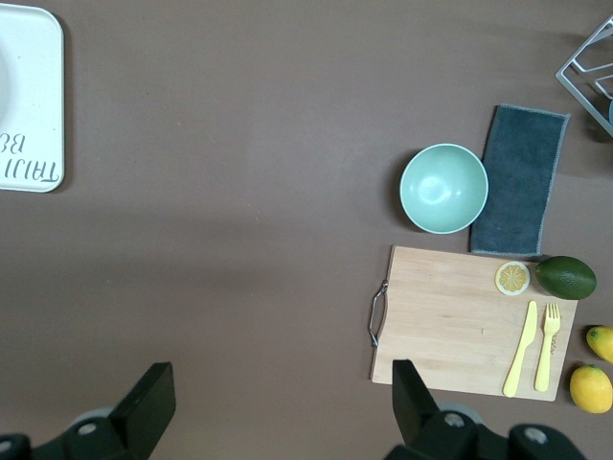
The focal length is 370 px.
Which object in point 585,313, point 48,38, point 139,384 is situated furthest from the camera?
point 585,313

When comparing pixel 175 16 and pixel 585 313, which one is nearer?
pixel 175 16

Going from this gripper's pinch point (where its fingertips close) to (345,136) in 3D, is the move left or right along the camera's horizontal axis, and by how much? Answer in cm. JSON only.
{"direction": "right", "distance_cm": 6.8}

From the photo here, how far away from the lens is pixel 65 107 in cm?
55.8

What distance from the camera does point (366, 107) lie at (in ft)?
1.893

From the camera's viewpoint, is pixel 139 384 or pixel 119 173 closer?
pixel 139 384

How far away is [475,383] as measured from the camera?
0.631m

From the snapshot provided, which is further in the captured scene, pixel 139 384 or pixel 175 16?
pixel 175 16

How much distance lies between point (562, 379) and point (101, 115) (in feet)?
2.910

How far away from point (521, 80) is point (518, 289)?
0.339 m

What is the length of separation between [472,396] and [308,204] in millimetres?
439

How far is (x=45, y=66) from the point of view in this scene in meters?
0.547

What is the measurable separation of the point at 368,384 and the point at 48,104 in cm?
67.6

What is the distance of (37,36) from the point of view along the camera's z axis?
541mm

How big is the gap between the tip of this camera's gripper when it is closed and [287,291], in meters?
0.448

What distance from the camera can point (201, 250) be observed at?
23.40 inches

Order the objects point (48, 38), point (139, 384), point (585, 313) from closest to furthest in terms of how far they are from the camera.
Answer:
point (139, 384) < point (48, 38) < point (585, 313)

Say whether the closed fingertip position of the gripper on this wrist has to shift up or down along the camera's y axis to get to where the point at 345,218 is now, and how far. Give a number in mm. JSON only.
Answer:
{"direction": "up", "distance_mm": 81}

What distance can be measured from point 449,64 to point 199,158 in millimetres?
416

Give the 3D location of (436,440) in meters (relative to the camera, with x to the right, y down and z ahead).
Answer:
(0.033, 0.054, 0.096)

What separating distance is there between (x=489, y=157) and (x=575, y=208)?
17.4 cm

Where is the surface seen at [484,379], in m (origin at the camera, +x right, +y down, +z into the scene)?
(0.301, 0.253, 0.631)

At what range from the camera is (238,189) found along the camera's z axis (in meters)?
0.585

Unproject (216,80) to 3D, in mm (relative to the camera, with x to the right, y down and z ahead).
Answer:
(-140, -231, 563)

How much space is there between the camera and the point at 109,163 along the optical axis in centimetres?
57.1

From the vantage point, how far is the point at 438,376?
0.626 meters

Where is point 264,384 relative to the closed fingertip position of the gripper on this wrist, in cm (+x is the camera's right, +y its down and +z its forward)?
(-6.4, 20.0, 46.3)
